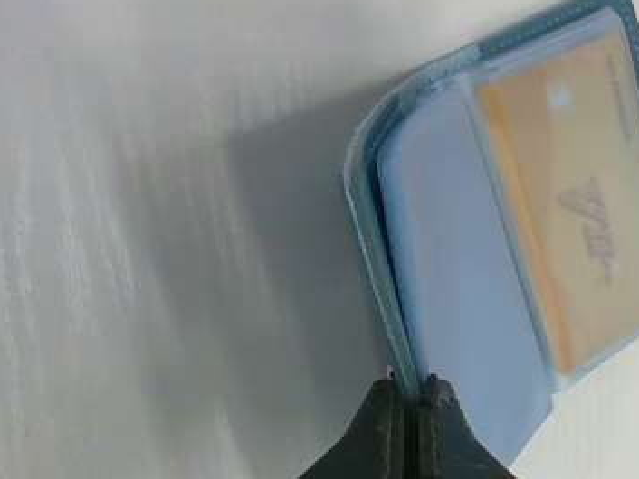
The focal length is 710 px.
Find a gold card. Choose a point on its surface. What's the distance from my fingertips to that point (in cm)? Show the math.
Where the fingertips would meet: pixel (415, 399), depth ~ 14.9 cm
Gold card: pixel (565, 116), depth ~ 19.7 cm
Ahead = object depth - fingertip depth = 19.7 - 14.9 = 4.8 cm
Right of the fingertips ~ 4.2 cm
Down from the fingertips ~ -7.3 cm
Total distance = sqrt(ahead**2 + right**2 + down**2) = sqrt(4.8**2 + 4.2**2 + (-7.3)**2) = 9.7 cm
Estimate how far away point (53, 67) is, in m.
0.135
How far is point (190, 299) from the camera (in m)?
0.156
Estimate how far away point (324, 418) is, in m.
0.179
